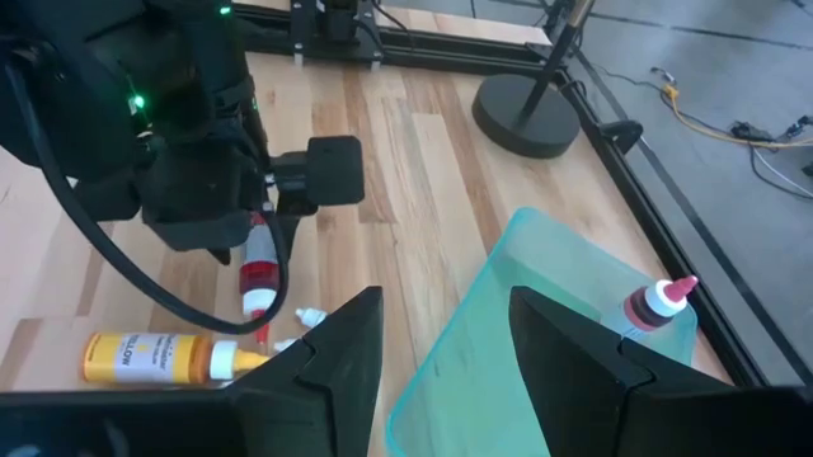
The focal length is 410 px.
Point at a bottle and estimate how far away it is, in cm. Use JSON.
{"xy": [651, 306], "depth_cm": 33.6}
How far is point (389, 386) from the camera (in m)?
0.337
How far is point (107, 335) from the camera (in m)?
0.285
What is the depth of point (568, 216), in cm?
50.2
